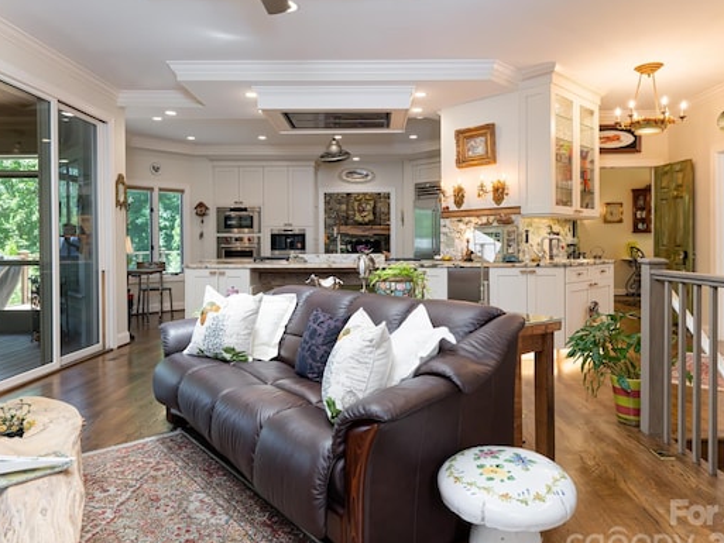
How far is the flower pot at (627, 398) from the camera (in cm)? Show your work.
Endpoints: (626, 378), (627, 425)
True span ≈ 28.7 cm
Apparent span = √((627 - 626)² + (425 - 378)²) = 47 px
Focal length ≈ 480 px
Distance from the camera = focal length × true span / apparent span = 480 × 28.7 / 47 = 293.1 cm
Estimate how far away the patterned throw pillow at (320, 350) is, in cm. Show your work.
Endpoints: (329, 312), (303, 377)
True span ≈ 35.4 cm
Apparent span = √((329 - 303)² + (377 - 312)²) = 70 px
Distance from the camera = focal length × true span / apparent span = 480 × 35.4 / 70 = 242.7 cm
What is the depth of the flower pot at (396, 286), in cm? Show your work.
Endpoints: (373, 287), (413, 287)
True span ≈ 21.7 cm
Apparent span = 413 - 373 = 40 px
Distance from the camera = focal length × true span / apparent span = 480 × 21.7 / 40 = 260.4 cm
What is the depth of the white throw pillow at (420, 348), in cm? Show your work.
Endpoints: (387, 383), (453, 334)
True span ≈ 32.0 cm
Apparent span = √((453 - 387)² + (383 - 334)²) = 82 px
Distance from the camera = focal length × true span / apparent span = 480 × 32.0 / 82 = 187.3 cm
